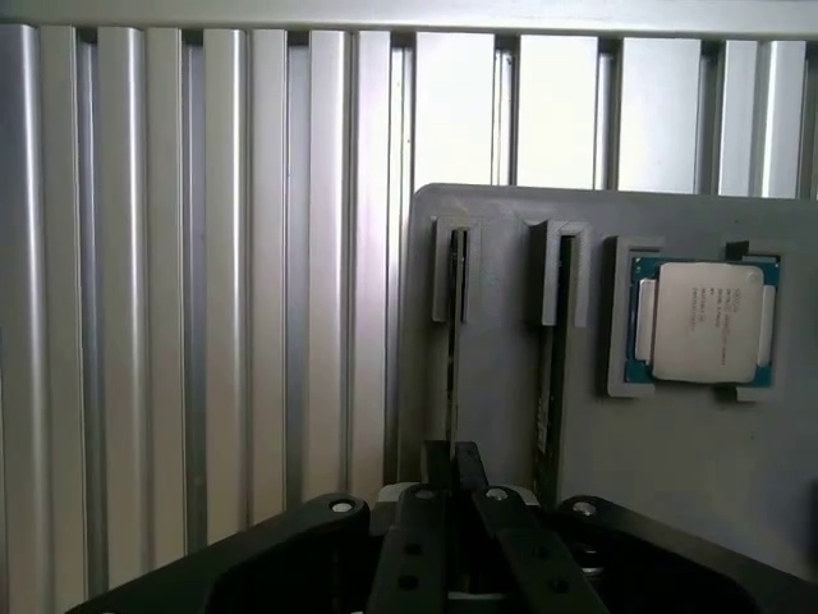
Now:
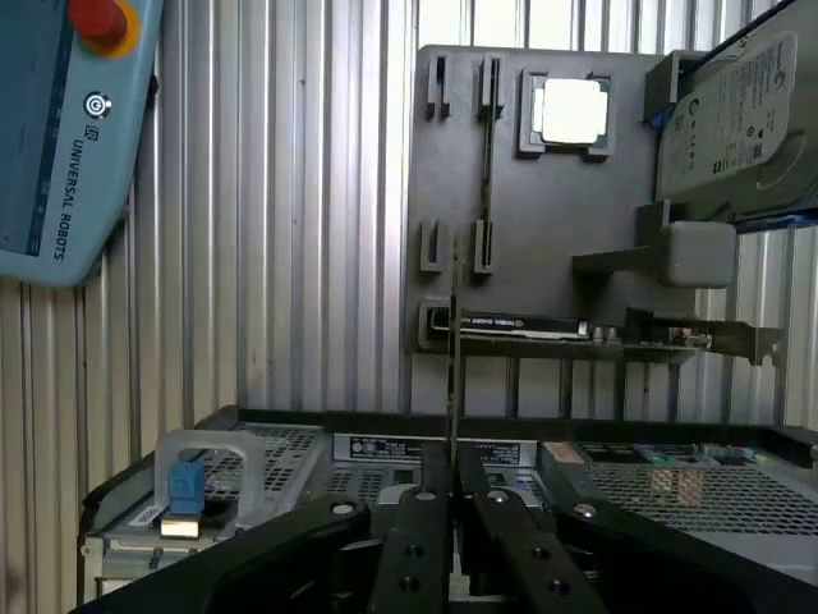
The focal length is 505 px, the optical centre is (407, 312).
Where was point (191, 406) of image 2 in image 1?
out of view
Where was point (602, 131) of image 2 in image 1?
[764, 358]
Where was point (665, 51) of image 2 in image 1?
out of view
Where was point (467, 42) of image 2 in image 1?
[504, 175]
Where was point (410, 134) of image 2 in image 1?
[401, 345]
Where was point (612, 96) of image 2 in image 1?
[785, 293]
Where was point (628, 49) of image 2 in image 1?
[797, 186]
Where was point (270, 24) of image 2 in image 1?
[142, 144]
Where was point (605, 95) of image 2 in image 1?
[771, 290]
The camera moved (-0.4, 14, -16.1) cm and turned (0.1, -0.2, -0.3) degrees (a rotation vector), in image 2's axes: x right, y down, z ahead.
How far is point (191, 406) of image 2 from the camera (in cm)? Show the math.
In image 1: out of view, so can't triangulate
Estimated depth ≈ 36.4 cm
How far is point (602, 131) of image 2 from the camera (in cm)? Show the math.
In image 1: (764, 358)
Lens distortion: small
Corrected for the turn = (764, 358) rotated by (-0.1, 0.2, 0.3) degrees = (766, 361)
Shift in y = 361 − 131 = 230 px
Pixels from centre = 361 − 312 = 49 px
Depth = (focal length × move down − pixels from centre × move ahead) / shift = (505 × 14 − 49 × (-16.1)) / 230 = (7070 − (-788.9)) / 230 = 7858.9 / 230 = 34.2 cm
